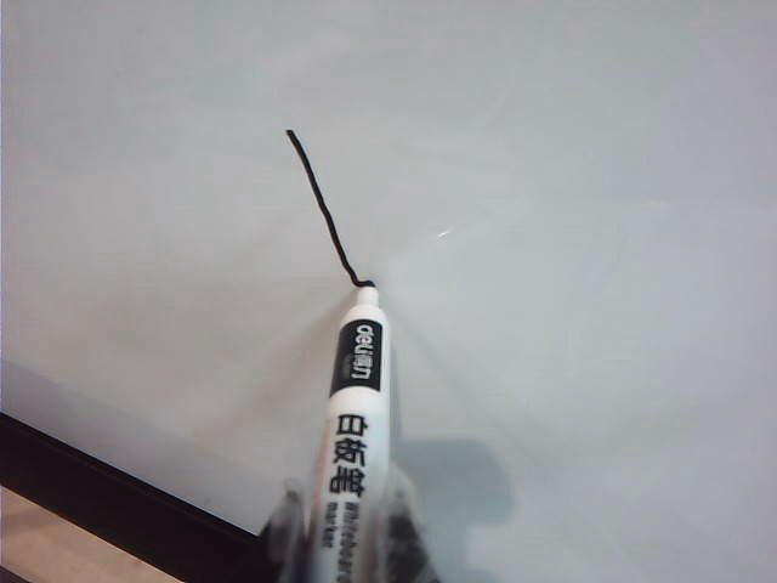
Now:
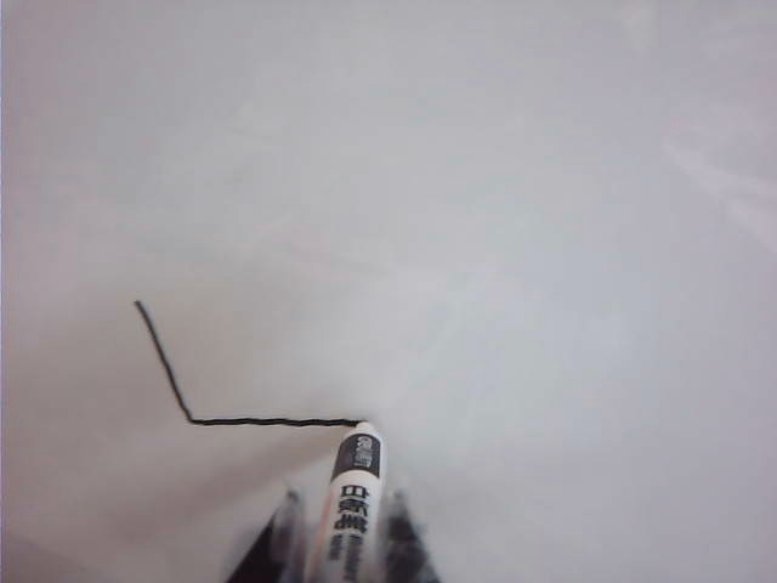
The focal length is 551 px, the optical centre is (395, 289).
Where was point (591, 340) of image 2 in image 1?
out of view
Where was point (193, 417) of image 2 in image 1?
[359, 275]
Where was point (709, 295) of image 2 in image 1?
out of view
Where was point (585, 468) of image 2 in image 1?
out of view
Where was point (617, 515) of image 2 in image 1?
out of view
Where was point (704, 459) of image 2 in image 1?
out of view
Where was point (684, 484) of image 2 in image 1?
out of view
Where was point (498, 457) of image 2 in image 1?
out of view
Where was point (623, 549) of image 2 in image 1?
out of view
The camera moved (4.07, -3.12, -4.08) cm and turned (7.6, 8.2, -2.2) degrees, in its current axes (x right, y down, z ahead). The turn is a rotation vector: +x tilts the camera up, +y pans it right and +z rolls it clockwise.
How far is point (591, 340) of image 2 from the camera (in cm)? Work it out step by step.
In image 1: out of view, so can't triangulate
Depth ~ 15.8 cm
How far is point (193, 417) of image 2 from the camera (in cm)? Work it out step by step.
In image 1: (359, 275)
Lens distortion: small
Without the rotation = (359, 275) rotated by (-7.6, -8.2, 2.2) degrees = (277, 346)
Shift in x = 277 - 193 = 84 px
Pixels from centre = 277 - 395 = -118 px
Depth = (focal length * move right - pixels from centre * move ahead) / shift = (551 * 4.07 - (-118) * (-4.08)) / 84 = (2242.57 - 481.44) / 84 = 1761.13 / 84 = 21.0 cm
